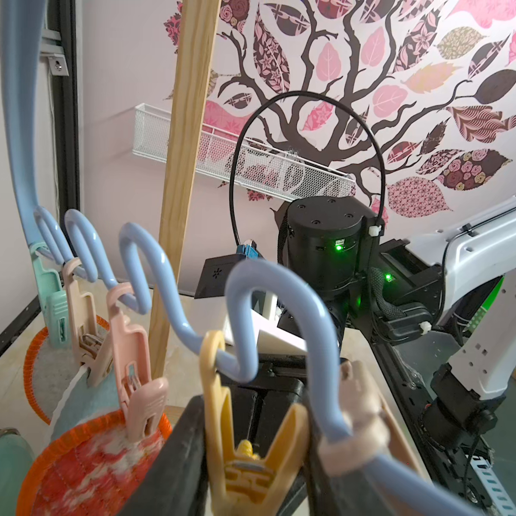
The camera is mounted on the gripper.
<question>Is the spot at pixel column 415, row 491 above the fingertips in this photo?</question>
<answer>no</answer>
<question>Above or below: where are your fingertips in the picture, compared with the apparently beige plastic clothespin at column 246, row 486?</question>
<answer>above</answer>
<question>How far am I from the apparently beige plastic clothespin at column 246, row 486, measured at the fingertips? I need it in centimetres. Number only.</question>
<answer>2</answer>
